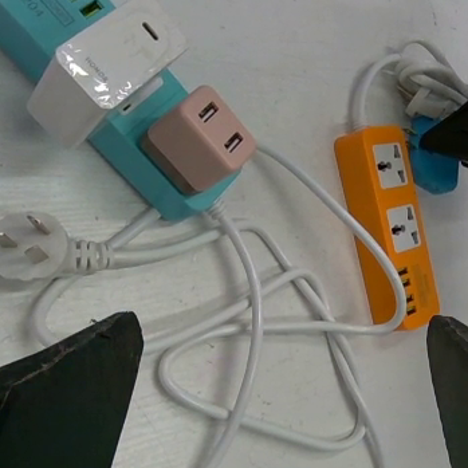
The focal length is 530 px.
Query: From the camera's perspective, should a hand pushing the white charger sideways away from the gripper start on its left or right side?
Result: Right
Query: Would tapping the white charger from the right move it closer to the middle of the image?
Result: No
